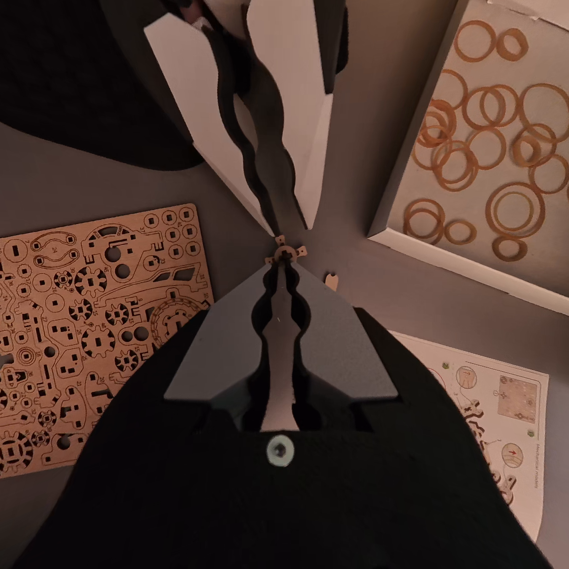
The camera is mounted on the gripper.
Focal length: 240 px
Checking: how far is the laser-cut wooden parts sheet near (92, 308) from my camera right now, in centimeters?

17

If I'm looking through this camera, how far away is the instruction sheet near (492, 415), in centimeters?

17

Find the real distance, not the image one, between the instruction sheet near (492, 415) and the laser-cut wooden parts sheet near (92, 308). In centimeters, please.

29

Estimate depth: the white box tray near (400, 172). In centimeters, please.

14

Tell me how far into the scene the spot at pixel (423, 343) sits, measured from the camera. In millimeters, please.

172

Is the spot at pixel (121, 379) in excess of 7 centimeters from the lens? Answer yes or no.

yes

